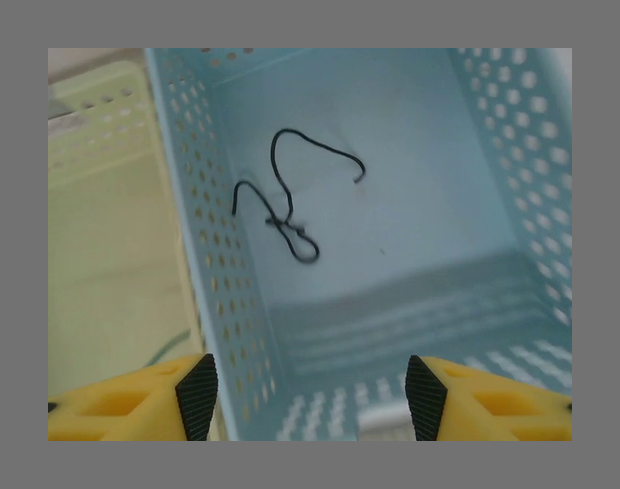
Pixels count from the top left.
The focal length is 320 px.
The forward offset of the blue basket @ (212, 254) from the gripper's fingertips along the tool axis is 109 millimetres.
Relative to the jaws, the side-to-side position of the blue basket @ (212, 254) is 61 millimetres to the left.
